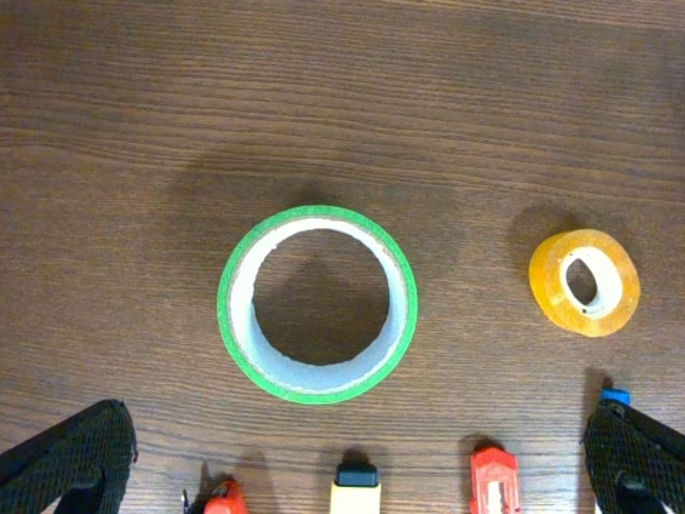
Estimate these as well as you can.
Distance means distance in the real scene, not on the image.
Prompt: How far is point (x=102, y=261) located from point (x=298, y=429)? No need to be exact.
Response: 14 cm

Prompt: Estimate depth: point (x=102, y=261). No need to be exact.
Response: 26 cm

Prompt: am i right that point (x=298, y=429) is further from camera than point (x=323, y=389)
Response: yes

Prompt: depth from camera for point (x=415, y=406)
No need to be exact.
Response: 26 cm

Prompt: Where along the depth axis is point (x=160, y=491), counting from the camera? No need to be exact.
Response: 26 cm

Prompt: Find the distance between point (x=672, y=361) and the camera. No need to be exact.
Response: 26 cm

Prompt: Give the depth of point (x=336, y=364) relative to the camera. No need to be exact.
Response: 25 cm

